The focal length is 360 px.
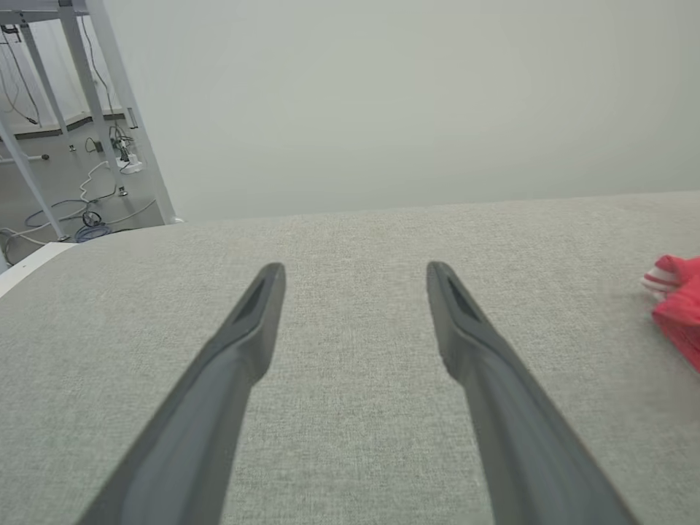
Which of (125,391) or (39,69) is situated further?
(39,69)

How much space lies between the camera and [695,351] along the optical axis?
219mm

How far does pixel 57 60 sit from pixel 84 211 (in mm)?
1628

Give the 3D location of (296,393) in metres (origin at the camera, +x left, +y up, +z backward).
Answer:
(0.033, -0.081, -0.221)

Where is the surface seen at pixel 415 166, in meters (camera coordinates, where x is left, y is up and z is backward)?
(-0.119, 0.175, -0.641)

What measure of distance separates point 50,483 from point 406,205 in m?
0.616

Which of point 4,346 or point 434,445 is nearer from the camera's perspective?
point 434,445

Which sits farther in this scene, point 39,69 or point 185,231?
point 39,69

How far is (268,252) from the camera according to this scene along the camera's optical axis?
0.354 m

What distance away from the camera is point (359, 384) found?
0.223 m

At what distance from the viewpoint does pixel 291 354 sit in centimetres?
24.5

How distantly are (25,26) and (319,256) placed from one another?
256.3cm

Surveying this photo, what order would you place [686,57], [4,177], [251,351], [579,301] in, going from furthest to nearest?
[4,177], [686,57], [579,301], [251,351]

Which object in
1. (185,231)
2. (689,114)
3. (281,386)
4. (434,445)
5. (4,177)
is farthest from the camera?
(4,177)

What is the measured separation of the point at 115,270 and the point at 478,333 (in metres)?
0.383

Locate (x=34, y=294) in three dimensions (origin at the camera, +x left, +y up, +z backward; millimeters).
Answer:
(319, -32, -343)

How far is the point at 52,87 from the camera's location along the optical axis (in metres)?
2.122

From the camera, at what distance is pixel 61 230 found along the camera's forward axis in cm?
117.7

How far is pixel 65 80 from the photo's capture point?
222.9 centimetres

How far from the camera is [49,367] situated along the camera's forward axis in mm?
252

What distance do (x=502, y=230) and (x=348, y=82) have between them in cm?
35.9

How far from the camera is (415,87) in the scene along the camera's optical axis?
56.3 cm

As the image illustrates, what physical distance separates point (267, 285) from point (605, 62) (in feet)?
2.290
